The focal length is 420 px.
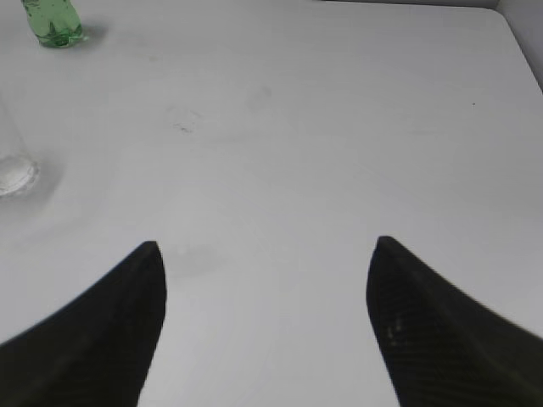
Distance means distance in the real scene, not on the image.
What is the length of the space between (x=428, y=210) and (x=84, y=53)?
18.23 inches

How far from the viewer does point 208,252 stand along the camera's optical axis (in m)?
0.364

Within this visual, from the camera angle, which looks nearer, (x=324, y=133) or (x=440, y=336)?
(x=440, y=336)

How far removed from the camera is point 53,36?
543 millimetres

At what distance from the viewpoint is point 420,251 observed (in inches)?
14.40

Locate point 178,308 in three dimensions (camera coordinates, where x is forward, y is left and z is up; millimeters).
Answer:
(332, 75, -96)

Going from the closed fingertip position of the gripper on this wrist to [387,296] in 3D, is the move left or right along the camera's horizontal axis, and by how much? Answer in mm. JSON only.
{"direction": "right", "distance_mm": 30}

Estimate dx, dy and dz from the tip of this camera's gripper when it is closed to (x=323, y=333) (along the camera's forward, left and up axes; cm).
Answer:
(19.9, -4.0, -8.6)

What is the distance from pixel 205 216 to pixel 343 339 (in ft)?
0.530

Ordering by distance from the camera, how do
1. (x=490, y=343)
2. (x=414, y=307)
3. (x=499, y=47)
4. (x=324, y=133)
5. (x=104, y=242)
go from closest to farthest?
(x=490, y=343) → (x=414, y=307) → (x=104, y=242) → (x=324, y=133) → (x=499, y=47)

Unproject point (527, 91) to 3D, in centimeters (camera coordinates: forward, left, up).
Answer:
(50.2, -30.4, 11.6)

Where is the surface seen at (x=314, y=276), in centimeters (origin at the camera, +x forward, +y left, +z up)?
(35.0, -3.4, -7.5)

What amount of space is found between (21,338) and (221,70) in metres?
0.485

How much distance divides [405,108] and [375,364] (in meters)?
0.293

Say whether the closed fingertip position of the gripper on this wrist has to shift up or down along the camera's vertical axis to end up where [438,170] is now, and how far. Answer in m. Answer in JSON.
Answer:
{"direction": "up", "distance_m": 0.044}

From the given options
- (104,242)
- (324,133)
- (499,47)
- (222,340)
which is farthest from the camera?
(499,47)

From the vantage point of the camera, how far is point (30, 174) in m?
0.412

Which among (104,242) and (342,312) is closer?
(342,312)

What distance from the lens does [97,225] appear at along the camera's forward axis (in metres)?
0.381

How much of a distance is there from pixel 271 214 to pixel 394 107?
0.207 metres

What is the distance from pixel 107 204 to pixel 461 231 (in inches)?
12.90

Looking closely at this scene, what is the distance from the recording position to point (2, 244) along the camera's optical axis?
0.368 meters

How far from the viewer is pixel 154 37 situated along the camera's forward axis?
1.869 feet

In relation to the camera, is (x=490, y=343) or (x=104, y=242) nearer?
(x=490, y=343)

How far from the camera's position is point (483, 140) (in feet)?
1.477

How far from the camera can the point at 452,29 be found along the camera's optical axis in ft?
1.917

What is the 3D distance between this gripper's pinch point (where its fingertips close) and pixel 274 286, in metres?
0.230
